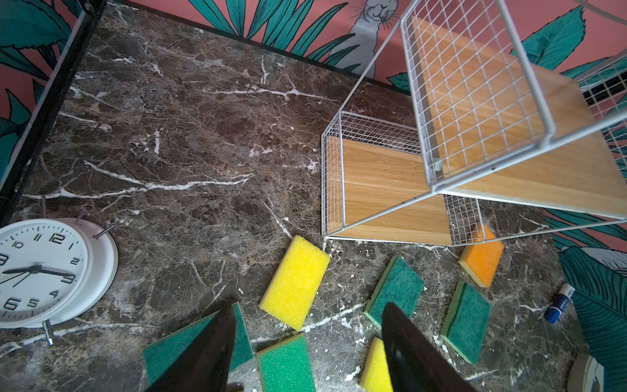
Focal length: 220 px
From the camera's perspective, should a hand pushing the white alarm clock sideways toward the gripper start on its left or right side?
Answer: left
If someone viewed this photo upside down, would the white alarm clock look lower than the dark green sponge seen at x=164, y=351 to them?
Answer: yes
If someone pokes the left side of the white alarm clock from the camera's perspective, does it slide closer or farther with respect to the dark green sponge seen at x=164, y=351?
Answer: closer
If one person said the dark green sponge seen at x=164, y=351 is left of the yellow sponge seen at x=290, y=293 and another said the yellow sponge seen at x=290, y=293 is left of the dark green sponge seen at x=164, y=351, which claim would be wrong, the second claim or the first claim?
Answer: the second claim
